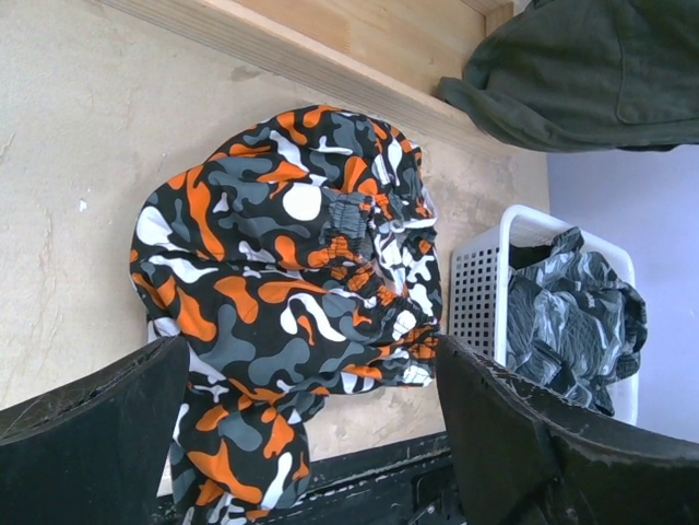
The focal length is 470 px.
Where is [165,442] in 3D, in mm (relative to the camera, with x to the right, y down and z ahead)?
(-50, 49, 125)

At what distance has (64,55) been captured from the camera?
34.7 centimetres

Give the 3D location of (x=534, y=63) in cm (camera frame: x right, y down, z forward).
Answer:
(22.2, -23.7, 56.9)

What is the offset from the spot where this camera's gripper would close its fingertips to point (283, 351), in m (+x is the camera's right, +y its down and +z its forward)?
(-0.032, 0.033, 0.167)

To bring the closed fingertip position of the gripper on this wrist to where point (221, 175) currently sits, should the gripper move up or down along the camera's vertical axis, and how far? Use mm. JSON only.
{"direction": "up", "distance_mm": 93}

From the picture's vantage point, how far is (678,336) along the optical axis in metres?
0.683

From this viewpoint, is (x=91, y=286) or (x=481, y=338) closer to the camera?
(x=91, y=286)

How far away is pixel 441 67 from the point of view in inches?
24.86

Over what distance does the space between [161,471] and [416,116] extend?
0.505 metres

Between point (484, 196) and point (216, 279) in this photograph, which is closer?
point (216, 279)

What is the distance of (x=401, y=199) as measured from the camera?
464 mm

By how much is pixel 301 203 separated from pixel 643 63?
1.220ft

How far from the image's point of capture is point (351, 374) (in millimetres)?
404

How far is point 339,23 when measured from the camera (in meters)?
0.522

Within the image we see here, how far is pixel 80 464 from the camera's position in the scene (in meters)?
0.083

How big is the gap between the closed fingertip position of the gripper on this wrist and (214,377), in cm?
22.5

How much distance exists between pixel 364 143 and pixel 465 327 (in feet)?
0.828

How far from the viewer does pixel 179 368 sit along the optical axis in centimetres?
13.8

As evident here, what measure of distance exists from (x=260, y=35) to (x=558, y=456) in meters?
0.424

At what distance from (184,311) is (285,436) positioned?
0.148 m

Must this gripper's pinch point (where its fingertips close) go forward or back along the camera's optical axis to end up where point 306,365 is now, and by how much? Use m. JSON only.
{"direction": "forward", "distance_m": 0.163}

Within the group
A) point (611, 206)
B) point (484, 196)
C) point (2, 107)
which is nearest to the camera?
point (2, 107)

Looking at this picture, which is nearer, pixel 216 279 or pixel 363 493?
pixel 216 279

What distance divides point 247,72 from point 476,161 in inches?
14.22

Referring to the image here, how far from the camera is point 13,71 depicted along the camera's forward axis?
32.6cm

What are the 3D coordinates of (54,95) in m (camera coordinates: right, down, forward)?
(-0.220, -0.124, 0.341)

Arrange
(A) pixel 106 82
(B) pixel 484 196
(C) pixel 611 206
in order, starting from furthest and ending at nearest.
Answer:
(C) pixel 611 206 > (B) pixel 484 196 > (A) pixel 106 82
